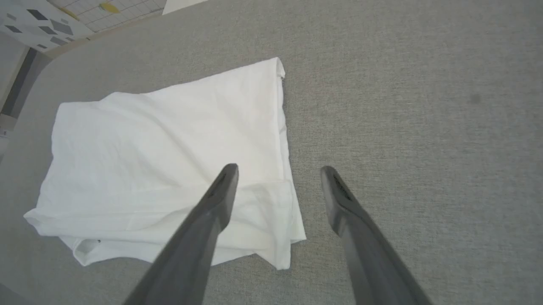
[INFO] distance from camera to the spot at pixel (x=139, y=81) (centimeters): 29
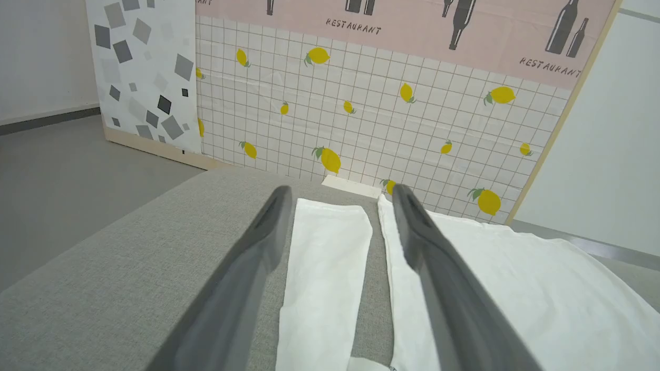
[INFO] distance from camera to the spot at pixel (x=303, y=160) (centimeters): 106
